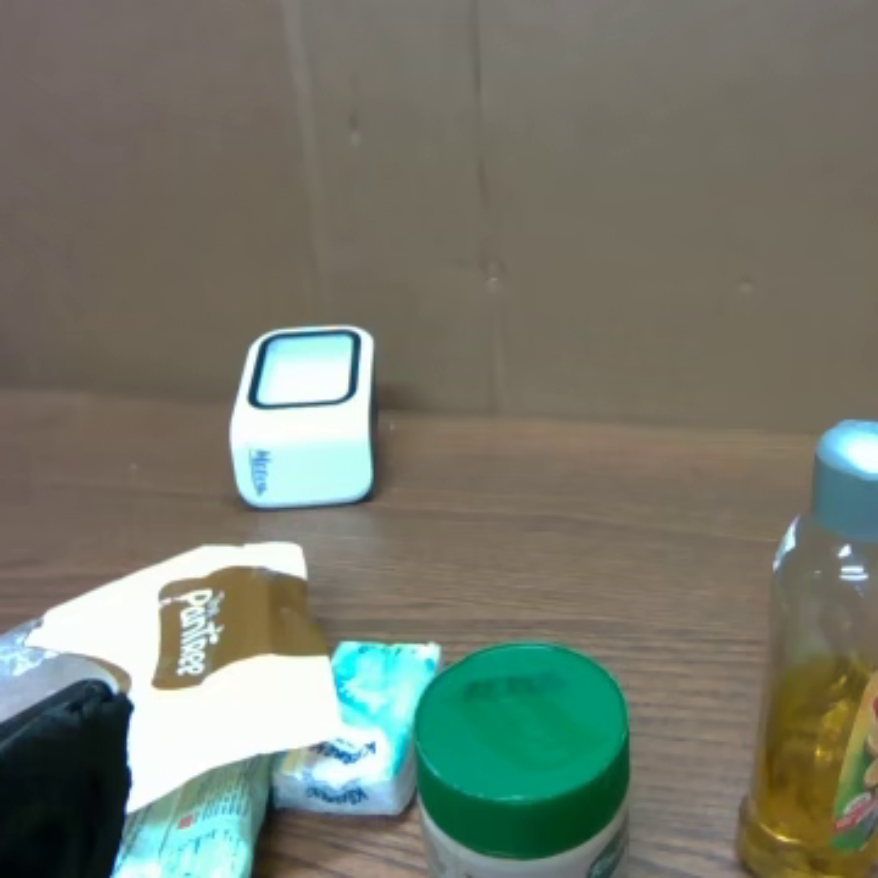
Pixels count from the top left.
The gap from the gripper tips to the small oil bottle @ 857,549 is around 15.4 centimetres.
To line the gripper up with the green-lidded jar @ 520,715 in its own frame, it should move 0.8 centimetres left and 10.1 centimetres down.
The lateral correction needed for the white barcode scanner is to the left.
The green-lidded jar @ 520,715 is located 14.6 centimetres from the end effector's fingertips.
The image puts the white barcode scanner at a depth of 51.0 centimetres.
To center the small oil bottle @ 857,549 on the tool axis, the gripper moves 8.7 centimetres right and 5.0 centimetres down.
